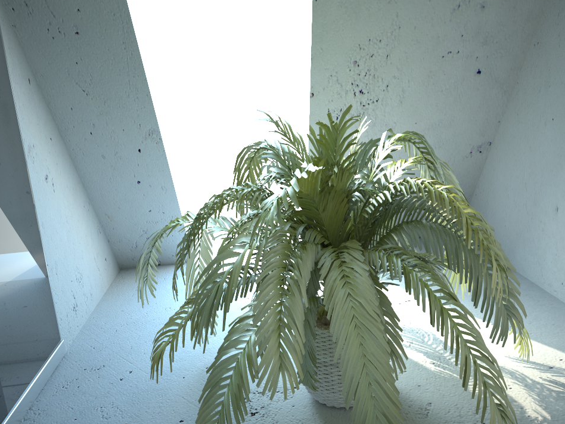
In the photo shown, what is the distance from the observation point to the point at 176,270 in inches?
55.7

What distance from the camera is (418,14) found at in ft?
6.69

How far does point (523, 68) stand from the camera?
89.8 inches

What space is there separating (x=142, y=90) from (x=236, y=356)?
1379mm

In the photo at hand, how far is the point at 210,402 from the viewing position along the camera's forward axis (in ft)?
3.68

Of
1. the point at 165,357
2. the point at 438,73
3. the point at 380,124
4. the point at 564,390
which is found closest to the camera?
the point at 564,390

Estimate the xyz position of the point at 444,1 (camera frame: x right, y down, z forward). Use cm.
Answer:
(62, -80, 201)

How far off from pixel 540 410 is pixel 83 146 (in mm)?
2019

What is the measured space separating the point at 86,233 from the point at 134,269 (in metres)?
0.60

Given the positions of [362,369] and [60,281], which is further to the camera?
[60,281]

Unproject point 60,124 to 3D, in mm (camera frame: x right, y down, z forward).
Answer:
(-939, -368, 2247)

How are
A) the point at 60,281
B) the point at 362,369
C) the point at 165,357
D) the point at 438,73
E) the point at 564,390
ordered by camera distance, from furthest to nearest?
1. the point at 438,73
2. the point at 60,281
3. the point at 165,357
4. the point at 564,390
5. the point at 362,369

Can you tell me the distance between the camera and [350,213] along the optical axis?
156cm

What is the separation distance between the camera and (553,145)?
2.11 metres

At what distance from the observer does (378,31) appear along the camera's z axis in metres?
2.08

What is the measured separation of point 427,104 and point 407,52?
0.31m

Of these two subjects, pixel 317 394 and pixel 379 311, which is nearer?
pixel 379 311

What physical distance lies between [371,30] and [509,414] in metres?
1.48

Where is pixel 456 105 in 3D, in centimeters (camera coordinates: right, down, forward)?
(80, -49, 242)

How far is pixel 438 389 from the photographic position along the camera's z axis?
163 centimetres

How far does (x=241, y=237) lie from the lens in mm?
1333

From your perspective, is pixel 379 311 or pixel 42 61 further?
pixel 42 61

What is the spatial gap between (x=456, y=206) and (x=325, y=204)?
346 millimetres
